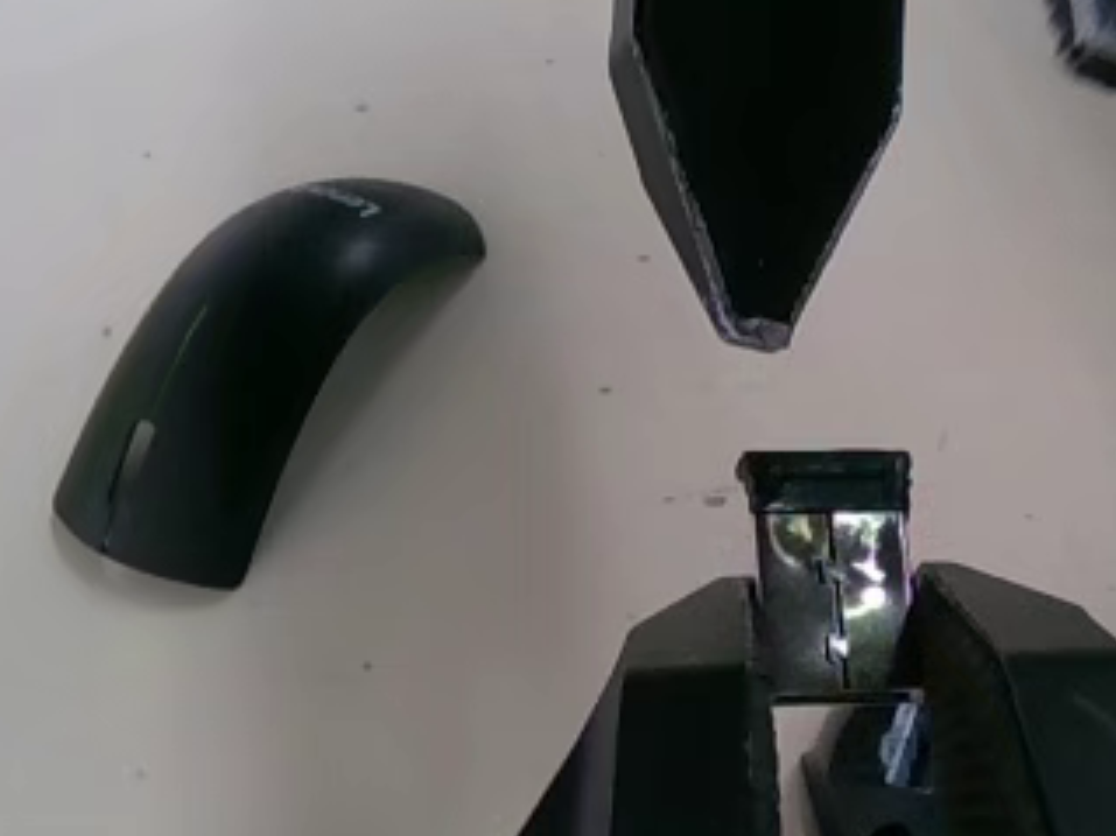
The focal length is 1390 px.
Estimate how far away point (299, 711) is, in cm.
26.0
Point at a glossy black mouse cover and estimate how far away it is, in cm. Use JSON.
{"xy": [225, 365], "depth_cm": 28.4}
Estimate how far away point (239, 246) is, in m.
0.30
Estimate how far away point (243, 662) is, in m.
0.27
